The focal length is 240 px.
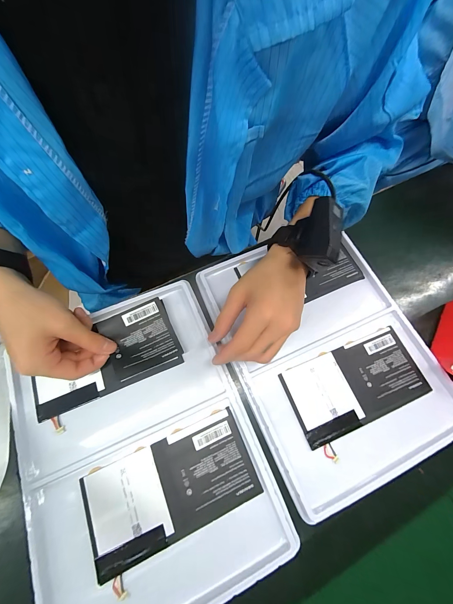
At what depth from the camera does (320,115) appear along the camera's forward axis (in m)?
0.211

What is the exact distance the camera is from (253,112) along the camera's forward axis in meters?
0.179

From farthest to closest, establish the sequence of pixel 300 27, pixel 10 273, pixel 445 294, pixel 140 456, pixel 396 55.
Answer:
pixel 445 294 > pixel 140 456 > pixel 10 273 > pixel 396 55 > pixel 300 27

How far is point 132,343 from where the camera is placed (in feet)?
0.974

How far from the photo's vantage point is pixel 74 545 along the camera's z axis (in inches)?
9.48

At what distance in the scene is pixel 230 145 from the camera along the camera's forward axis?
18.2cm

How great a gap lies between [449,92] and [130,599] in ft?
2.523

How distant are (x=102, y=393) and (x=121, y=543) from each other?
145 mm

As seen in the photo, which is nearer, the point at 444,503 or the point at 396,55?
the point at 396,55

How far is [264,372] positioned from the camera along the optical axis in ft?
1.030

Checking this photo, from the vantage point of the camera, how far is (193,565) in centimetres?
24.4

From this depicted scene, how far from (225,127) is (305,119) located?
8.8 centimetres

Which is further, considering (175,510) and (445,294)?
(445,294)

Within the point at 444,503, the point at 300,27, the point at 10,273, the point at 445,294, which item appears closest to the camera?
the point at 300,27

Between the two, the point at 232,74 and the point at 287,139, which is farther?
the point at 287,139

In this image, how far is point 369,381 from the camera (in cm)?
31.4

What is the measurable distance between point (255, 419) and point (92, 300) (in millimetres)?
319

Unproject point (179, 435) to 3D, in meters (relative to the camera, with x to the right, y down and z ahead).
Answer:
(-0.054, 0.151, 0.277)

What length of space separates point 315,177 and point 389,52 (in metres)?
0.110

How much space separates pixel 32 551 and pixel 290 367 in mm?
322

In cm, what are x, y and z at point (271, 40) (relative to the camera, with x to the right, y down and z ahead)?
(2.6, -15.2, 13.8)

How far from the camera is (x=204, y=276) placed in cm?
34.9

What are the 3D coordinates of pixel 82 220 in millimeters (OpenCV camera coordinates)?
(-132, -75, 216)
